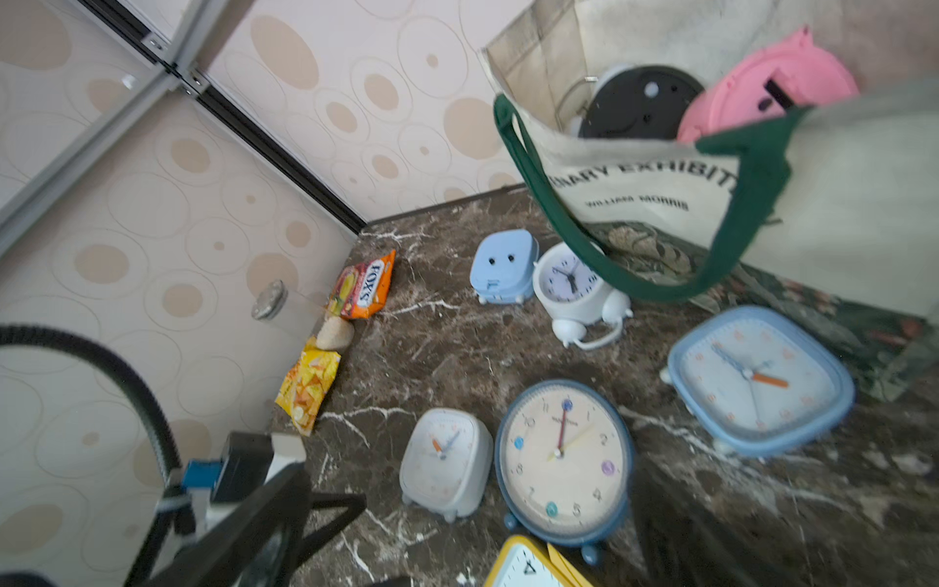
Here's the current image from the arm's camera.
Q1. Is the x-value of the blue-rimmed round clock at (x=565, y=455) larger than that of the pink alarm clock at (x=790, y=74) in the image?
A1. No.

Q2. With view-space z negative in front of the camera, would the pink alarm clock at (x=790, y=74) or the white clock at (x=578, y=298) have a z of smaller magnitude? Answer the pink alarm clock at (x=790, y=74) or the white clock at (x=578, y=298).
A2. The pink alarm clock.

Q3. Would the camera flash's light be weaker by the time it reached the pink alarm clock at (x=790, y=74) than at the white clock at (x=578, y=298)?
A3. No.

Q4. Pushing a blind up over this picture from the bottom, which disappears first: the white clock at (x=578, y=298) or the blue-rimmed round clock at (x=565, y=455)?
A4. The blue-rimmed round clock.

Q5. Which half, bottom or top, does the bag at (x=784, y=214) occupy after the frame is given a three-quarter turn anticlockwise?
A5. Bottom.

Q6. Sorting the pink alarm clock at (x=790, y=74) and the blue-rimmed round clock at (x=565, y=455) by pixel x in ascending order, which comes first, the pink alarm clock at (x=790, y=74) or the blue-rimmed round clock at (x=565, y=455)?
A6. The blue-rimmed round clock.

